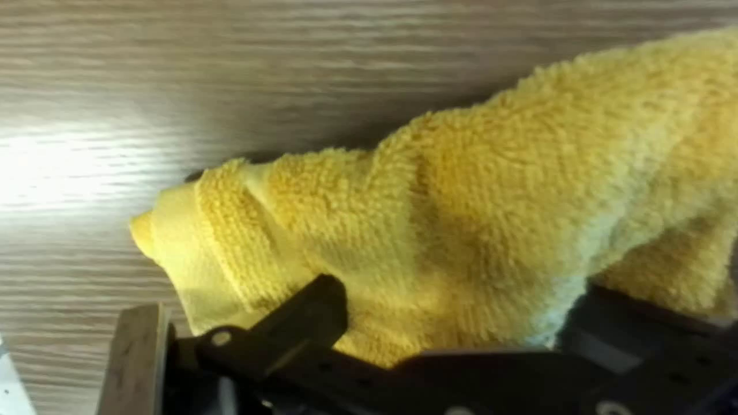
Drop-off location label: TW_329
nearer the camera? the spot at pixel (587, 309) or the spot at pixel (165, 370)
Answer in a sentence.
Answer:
In the comparison between the spot at pixel (587, 309) and the spot at pixel (165, 370), the closer to the camera is the spot at pixel (165, 370).
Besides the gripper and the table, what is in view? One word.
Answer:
Towel
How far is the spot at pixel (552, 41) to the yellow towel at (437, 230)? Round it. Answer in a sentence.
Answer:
The estimated distance from the yellow towel at (437, 230) to the spot at pixel (552, 41) is 0.06 m.
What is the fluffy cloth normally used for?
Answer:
Drying or wiping things.
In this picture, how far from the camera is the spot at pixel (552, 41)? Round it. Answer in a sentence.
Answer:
The spot at pixel (552, 41) appears at a camera distance of 0.11 m.
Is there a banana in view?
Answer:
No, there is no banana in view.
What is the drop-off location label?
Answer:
The drop-off location label is TW_329.
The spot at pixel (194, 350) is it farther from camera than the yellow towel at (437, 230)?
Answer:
no
